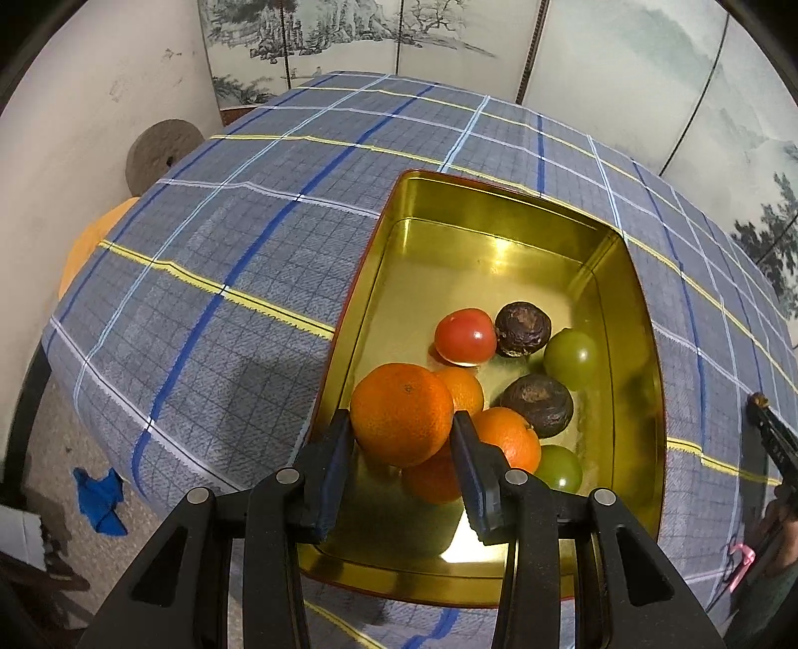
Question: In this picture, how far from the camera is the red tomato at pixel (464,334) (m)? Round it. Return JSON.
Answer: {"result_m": 0.16}

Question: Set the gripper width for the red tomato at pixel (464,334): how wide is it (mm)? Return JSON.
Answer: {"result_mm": 33}

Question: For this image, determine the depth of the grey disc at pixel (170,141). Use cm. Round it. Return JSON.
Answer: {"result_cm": 89}

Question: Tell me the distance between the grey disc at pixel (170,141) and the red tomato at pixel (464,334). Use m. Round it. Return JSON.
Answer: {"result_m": 1.60}

